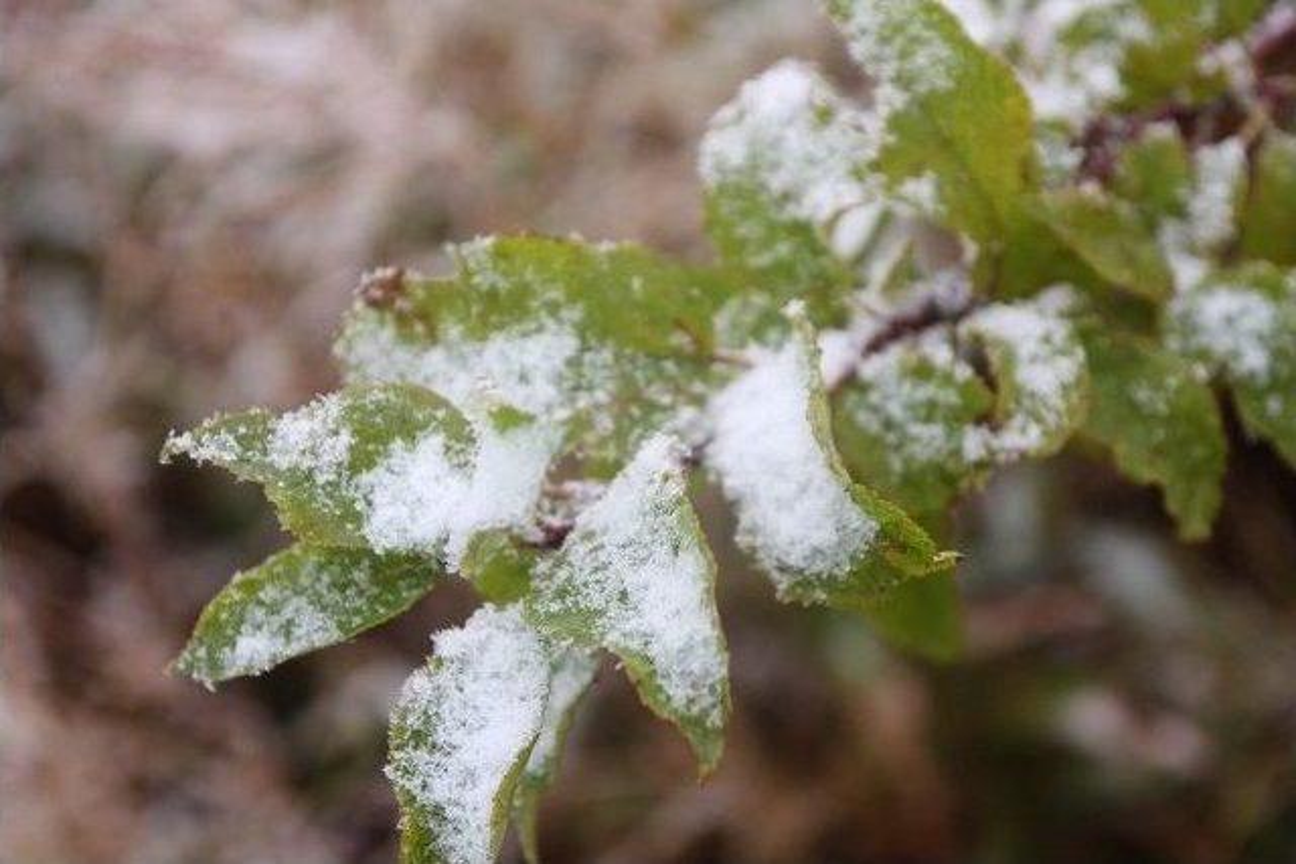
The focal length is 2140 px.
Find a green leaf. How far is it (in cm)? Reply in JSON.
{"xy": [551, 338], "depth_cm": 23.4}
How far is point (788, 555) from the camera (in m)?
0.216
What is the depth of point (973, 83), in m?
0.235
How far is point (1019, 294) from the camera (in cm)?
25.1
